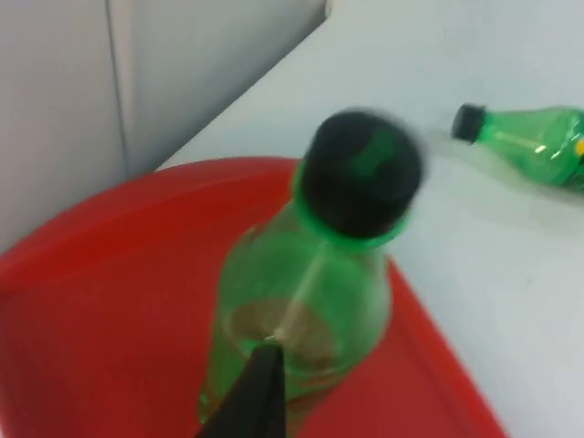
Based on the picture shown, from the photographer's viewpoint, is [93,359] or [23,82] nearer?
[23,82]

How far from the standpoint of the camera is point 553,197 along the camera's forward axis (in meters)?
0.471

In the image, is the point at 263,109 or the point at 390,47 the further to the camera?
the point at 390,47

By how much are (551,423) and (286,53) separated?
1.282 feet

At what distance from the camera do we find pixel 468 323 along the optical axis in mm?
394

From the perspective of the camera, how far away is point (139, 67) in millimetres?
371

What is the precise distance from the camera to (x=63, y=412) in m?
0.303

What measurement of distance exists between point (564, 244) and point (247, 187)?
25.8cm

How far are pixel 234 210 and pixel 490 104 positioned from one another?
0.278 meters

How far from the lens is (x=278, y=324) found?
0.179 m

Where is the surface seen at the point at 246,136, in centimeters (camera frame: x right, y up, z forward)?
(-3.9, 7.4, 44.3)

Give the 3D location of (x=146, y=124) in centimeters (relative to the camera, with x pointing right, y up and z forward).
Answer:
(-11.1, 7.8, 42.0)

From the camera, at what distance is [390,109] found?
1.610 ft

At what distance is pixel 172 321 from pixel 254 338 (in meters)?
0.172

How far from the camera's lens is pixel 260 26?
494 mm

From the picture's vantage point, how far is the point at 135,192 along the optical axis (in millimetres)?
361

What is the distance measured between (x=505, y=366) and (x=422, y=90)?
256 millimetres

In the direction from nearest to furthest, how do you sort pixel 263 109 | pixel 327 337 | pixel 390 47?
pixel 327 337
pixel 263 109
pixel 390 47

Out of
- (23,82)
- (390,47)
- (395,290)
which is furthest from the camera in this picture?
(390,47)

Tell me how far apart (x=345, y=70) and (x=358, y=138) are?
15.40 inches

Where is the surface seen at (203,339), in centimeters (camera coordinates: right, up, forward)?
(-5.7, -6.8, 34.5)

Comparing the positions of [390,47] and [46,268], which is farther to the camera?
[390,47]

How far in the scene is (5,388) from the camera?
29.6 centimetres
